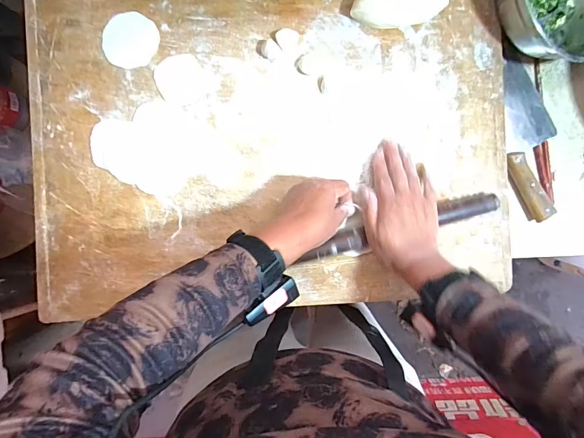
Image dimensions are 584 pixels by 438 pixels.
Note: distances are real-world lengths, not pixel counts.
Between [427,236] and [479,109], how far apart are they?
0.223 meters

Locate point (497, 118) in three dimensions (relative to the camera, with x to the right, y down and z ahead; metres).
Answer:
(0.305, -0.151, 0.523)

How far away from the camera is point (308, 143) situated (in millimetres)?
513

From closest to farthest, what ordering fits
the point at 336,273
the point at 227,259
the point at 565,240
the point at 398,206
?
the point at 227,259 < the point at 398,206 < the point at 336,273 < the point at 565,240

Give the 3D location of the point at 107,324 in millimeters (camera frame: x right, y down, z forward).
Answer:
(-141, 81, 279)

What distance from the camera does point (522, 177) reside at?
54.6 cm

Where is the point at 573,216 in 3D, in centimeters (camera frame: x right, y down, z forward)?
(45.2, -0.6, 56.8)

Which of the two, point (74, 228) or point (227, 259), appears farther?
point (74, 228)

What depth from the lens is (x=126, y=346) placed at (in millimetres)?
273

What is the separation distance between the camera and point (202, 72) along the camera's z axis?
50.3 centimetres

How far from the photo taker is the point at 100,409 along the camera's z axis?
0.247m

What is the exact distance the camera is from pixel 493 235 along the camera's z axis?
528 millimetres

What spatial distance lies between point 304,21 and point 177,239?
0.360 m

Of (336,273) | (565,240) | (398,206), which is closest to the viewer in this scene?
(398,206)

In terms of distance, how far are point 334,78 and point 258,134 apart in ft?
0.449

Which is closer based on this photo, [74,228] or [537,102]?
[74,228]

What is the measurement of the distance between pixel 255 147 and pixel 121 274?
0.259m

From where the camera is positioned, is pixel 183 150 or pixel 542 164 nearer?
pixel 183 150

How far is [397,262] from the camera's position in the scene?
0.448 meters

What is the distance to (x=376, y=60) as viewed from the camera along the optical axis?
0.512m

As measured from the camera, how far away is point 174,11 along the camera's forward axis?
49.8 cm

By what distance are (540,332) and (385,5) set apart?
43.7cm

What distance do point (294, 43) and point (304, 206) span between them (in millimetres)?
247
